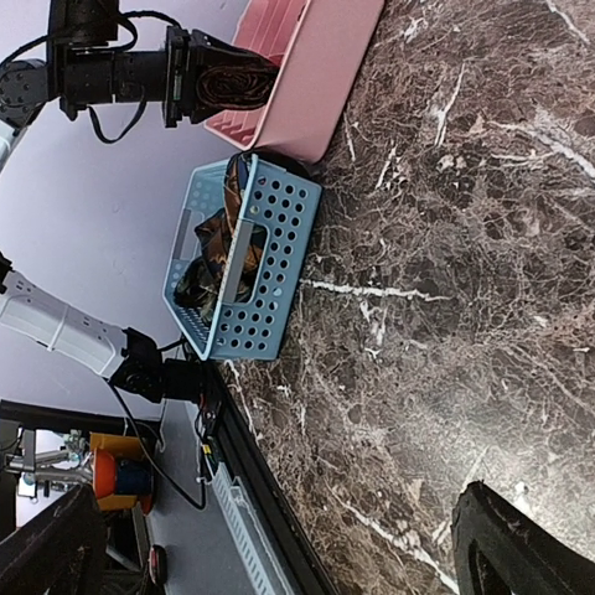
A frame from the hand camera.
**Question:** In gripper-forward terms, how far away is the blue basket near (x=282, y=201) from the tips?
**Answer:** about 13.6 inches

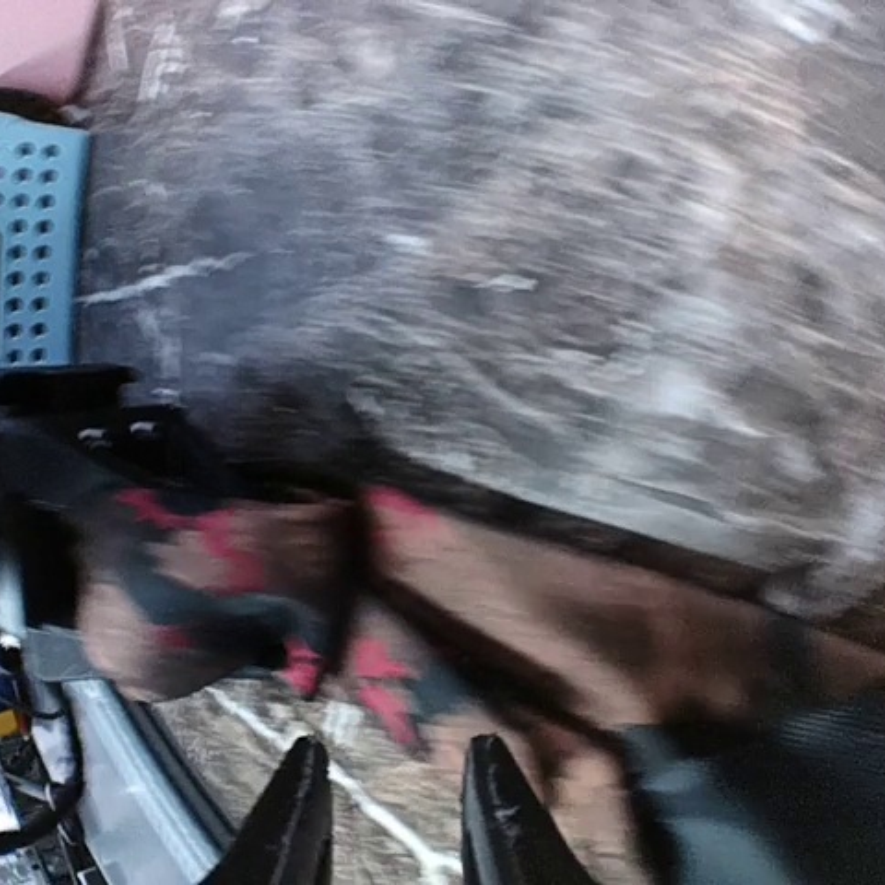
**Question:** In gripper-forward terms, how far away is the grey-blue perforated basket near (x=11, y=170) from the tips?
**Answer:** about 10.0 inches

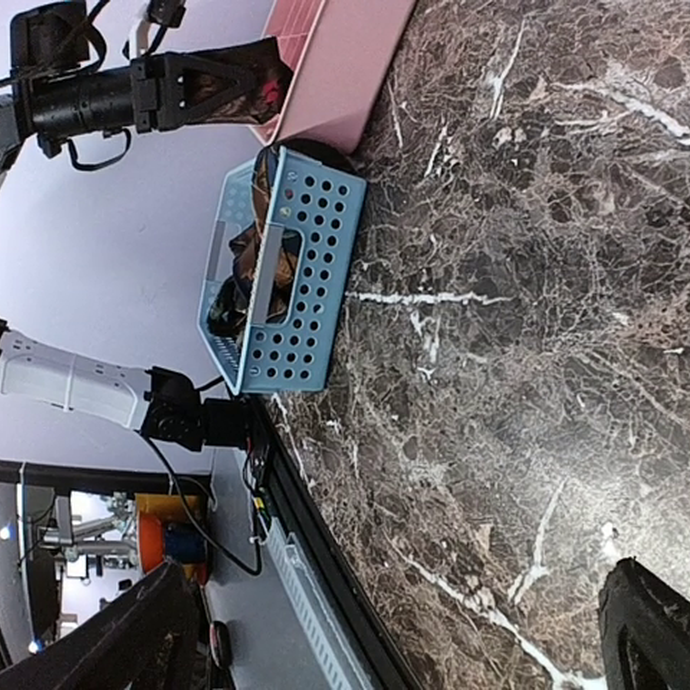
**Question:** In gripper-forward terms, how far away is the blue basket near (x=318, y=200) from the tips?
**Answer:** about 13.3 inches

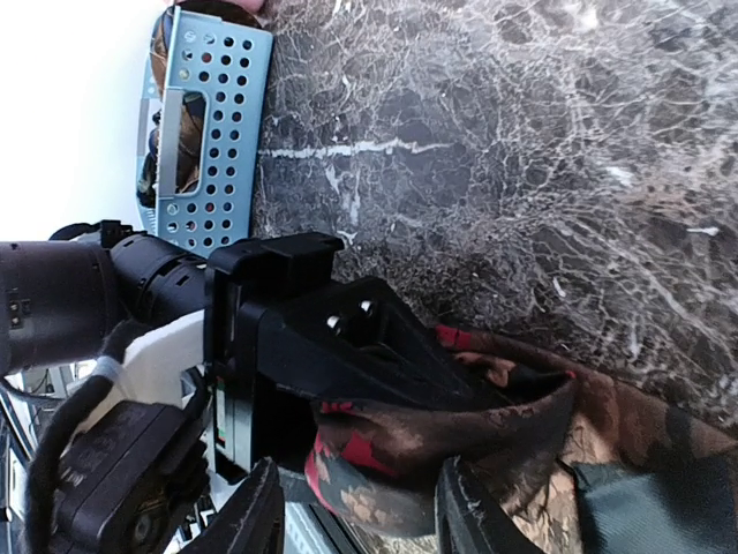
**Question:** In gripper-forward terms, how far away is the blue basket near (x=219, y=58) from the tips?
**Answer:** about 9.2 inches

